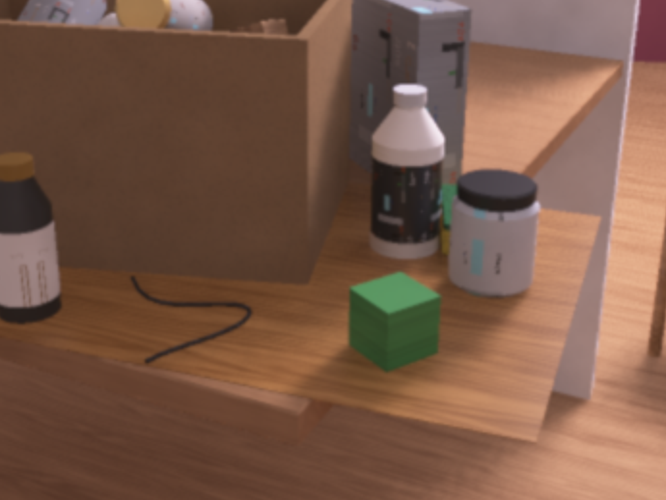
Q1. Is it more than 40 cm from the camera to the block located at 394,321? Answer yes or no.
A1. Yes

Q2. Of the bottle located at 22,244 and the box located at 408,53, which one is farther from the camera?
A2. That's the box.

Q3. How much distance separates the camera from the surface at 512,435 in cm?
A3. The depth is 70 cm.

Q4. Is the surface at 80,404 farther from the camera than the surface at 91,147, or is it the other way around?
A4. the surface at 80,404

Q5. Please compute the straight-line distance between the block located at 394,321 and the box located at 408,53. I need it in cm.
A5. Roughly 37 cm in a straight line.

